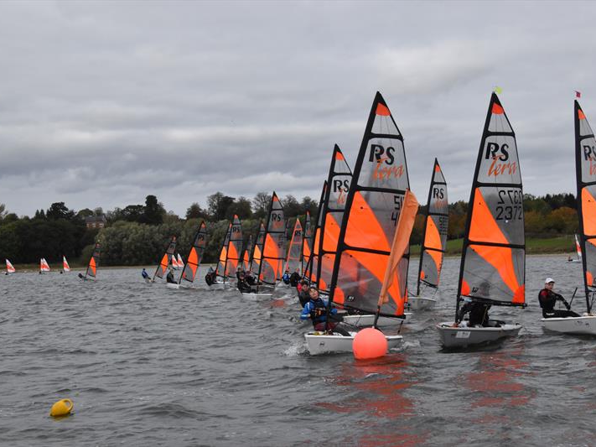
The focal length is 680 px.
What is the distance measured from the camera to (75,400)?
42.2ft

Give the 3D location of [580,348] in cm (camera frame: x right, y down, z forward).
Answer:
(631, 279, 1515)

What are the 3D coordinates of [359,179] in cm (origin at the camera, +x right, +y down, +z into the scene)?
(146, -104, 1626)

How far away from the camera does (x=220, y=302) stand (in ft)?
114

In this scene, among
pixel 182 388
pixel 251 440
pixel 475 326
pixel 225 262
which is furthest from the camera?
pixel 225 262

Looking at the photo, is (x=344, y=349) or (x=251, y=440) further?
(x=344, y=349)

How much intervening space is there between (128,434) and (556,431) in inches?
247

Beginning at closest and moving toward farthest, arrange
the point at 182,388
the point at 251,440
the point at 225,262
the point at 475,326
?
the point at 251,440, the point at 182,388, the point at 475,326, the point at 225,262

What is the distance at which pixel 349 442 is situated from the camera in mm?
9426

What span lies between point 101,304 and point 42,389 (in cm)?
2333

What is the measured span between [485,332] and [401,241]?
2905 millimetres

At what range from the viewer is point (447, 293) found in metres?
34.5

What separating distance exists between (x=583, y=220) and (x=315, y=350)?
821 cm

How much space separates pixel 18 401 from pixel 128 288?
3821 centimetres

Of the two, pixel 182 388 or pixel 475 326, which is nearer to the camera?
pixel 182 388

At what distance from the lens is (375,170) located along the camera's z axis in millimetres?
16297

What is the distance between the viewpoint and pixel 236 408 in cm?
1162

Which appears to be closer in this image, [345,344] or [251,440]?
[251,440]

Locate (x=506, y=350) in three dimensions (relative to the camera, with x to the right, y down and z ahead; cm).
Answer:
(468, 286, 1522)

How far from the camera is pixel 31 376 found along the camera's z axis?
15508 mm

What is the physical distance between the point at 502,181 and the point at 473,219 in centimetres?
121

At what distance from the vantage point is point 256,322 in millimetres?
24499

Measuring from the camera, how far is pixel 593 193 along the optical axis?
18.0m
